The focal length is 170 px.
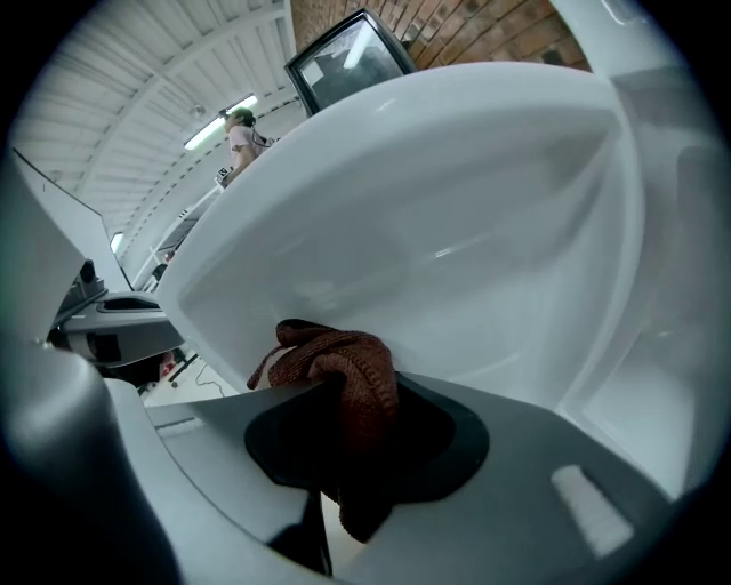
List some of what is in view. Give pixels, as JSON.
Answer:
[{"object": "reddish-brown cloth", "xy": [342, 371]}]

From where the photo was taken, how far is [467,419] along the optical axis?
46mm

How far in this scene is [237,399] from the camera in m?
0.05

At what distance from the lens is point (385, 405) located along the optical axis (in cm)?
7.6

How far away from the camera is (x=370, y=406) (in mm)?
76

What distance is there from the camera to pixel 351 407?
7.9 centimetres

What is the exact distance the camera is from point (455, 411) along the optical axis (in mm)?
52

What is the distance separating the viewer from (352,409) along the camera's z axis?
78 mm
